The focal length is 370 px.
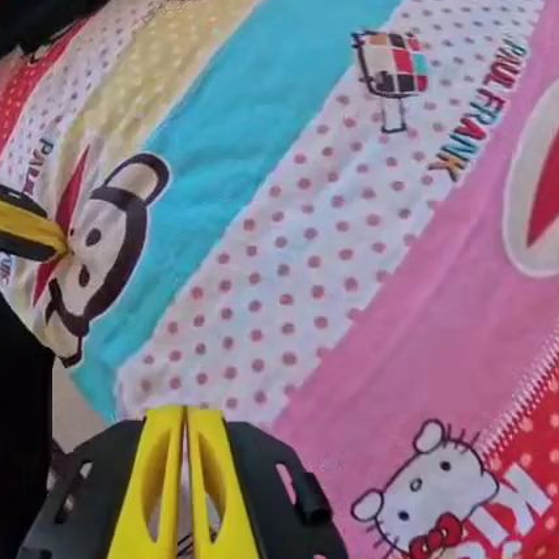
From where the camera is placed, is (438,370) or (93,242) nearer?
(438,370)

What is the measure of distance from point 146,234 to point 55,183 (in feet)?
0.407

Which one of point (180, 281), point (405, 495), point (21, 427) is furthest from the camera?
point (21, 427)

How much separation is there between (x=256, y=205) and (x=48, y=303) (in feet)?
0.600

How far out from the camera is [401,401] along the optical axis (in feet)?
0.613

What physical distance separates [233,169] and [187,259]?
68 millimetres

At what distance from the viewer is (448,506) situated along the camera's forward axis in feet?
0.542

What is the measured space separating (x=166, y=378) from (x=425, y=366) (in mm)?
152

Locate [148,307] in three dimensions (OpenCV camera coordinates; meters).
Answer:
(-0.084, 0.016, 0.231)

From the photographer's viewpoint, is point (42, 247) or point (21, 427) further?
point (21, 427)

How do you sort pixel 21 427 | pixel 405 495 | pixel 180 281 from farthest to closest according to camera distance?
pixel 21 427, pixel 180 281, pixel 405 495

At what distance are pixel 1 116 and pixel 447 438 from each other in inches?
20.50

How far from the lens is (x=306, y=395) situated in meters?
0.197

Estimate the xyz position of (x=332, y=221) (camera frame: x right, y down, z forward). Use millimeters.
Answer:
(31, -34, 224)

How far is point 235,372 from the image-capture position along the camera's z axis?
0.208m

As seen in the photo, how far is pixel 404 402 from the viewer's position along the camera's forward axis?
0.612ft

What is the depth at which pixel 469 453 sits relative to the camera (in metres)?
0.172

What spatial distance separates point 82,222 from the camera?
263 mm

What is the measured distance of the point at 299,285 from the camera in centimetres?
21.5

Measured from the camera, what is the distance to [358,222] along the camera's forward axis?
0.725ft

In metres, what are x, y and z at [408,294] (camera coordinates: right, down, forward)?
(0.070, 0.005, 0.204)

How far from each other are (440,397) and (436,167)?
0.133 meters

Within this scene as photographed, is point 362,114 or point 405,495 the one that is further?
point 362,114
